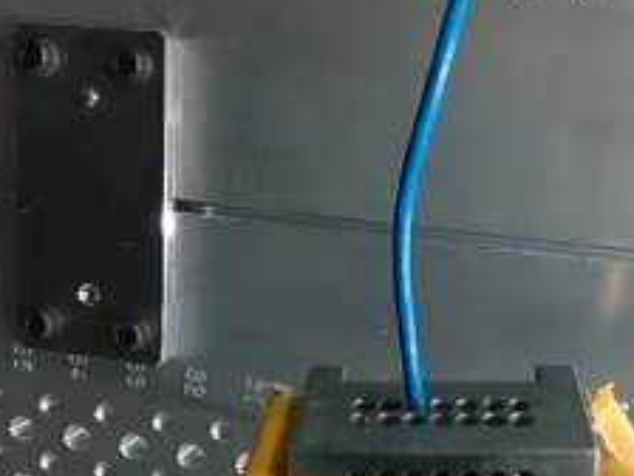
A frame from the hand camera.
the black bolted plate real-world length: 0.098 m
the black bolted plate distance from viewpoint: 0.259 m
